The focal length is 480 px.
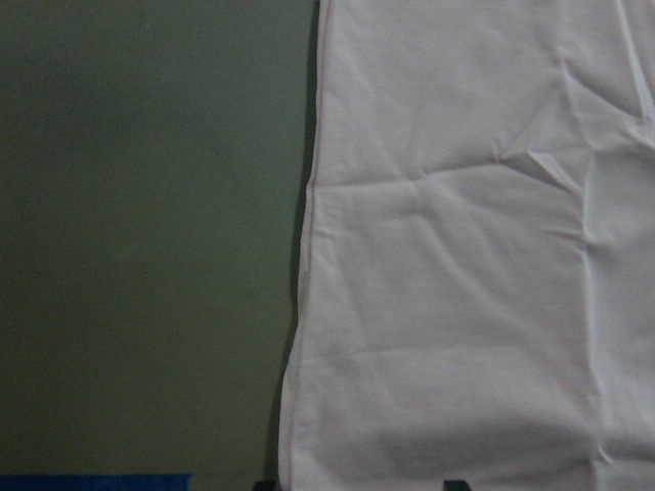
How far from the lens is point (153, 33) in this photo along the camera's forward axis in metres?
0.168

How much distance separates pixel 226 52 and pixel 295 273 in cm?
8.3

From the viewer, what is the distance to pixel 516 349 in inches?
6.85

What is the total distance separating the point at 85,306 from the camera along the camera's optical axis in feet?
0.513

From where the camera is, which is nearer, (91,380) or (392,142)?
(91,380)

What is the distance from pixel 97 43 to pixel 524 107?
0.158 metres

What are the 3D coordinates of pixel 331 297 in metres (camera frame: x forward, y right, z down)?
(0.167, 0.001, 0.017)

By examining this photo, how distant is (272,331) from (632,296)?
5.46 inches

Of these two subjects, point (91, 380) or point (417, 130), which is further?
point (417, 130)

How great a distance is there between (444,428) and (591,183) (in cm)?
10.9

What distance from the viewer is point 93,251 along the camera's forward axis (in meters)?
0.158

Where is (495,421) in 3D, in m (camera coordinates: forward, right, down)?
(0.169, 0.060, 0.062)

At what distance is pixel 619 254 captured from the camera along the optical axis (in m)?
0.184

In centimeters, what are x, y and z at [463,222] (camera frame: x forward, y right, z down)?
(17.7, 5.0, -1.0)

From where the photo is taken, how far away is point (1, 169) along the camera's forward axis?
157 mm

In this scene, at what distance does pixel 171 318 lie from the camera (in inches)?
6.29

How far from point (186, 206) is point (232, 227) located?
0.057 feet

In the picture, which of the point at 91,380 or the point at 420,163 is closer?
the point at 91,380

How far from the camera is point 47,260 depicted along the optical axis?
0.156 m

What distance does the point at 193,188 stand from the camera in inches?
6.49

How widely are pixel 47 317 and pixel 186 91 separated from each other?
0.089m
